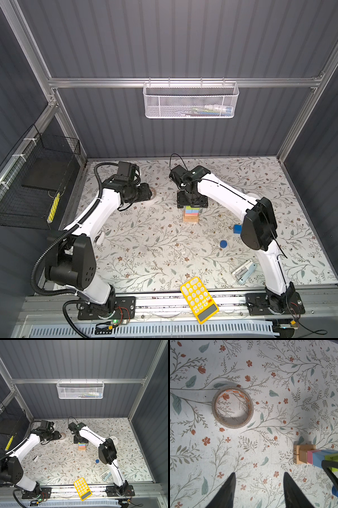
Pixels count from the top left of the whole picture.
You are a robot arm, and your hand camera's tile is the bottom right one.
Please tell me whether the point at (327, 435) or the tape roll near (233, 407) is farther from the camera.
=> point at (327, 435)
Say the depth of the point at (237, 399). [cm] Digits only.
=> 24.2
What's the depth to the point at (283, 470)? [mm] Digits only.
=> 268
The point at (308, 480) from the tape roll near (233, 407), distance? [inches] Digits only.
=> 12.1
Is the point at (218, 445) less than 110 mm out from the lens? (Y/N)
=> N
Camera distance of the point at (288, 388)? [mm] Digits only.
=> 289
